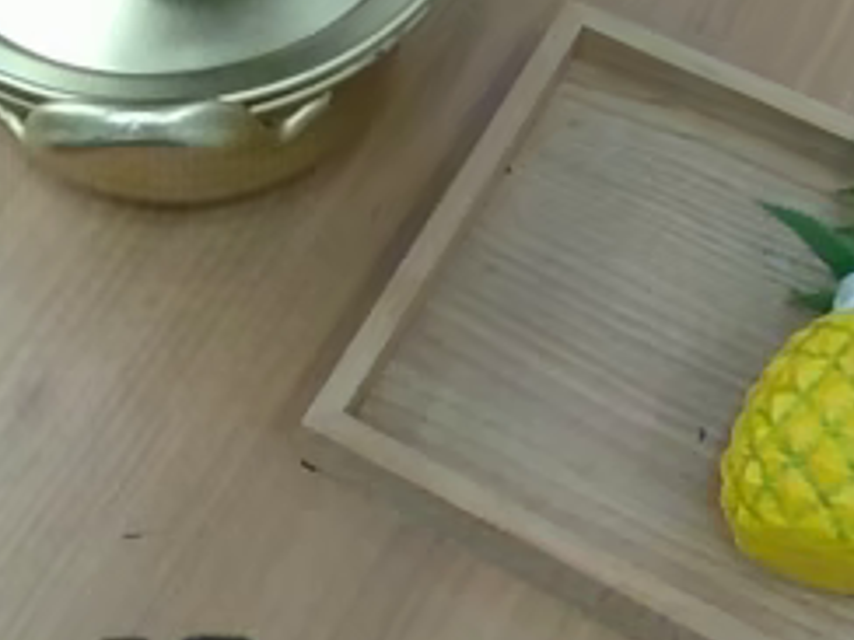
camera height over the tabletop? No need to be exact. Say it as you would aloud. Three hundred thirty-eight millimetres
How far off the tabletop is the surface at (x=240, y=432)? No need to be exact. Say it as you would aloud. Zero millimetres
